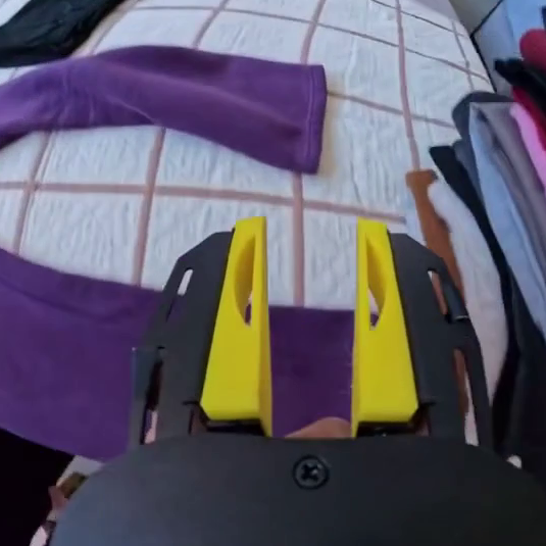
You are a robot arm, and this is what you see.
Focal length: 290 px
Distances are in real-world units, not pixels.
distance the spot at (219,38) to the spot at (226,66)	0.087 m
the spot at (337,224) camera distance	0.318 m
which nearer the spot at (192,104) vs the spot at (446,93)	the spot at (192,104)
